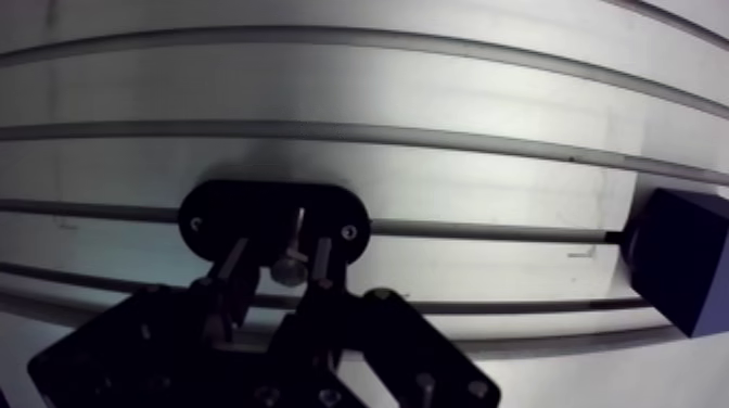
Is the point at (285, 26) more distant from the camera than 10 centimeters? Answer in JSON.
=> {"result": true}
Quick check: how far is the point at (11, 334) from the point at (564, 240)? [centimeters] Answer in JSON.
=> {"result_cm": 40.9}
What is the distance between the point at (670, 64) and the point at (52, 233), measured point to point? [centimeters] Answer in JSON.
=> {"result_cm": 41.9}
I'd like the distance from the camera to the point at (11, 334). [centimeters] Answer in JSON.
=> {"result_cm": 23.0}
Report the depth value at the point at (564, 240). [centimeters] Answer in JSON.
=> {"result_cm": 23.7}
